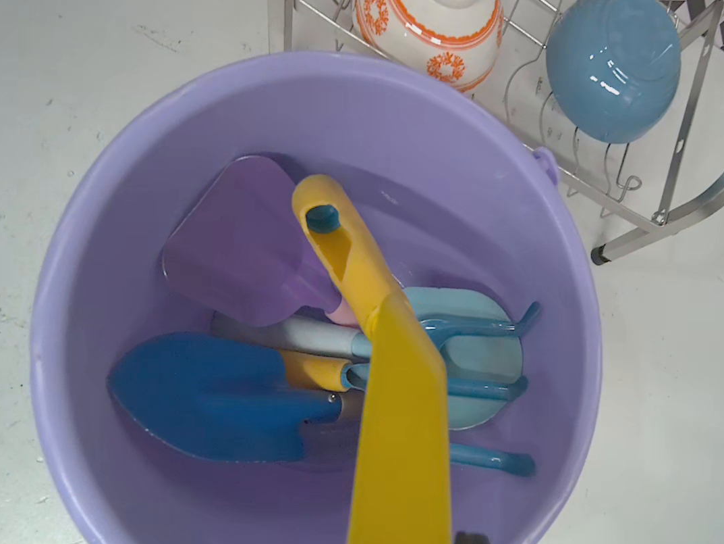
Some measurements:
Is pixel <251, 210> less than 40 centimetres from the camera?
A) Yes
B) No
A
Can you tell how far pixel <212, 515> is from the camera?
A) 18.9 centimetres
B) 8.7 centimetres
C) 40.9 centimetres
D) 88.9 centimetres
A
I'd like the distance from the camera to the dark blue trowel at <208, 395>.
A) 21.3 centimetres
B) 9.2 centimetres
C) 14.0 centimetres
A
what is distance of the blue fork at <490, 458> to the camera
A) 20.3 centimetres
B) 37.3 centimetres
A
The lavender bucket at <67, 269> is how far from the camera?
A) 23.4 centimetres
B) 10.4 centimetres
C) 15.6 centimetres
C
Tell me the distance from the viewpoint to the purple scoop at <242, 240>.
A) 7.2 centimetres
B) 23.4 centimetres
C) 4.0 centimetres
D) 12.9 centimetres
B
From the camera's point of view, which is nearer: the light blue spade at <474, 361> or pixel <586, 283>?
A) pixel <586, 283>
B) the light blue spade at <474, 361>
A
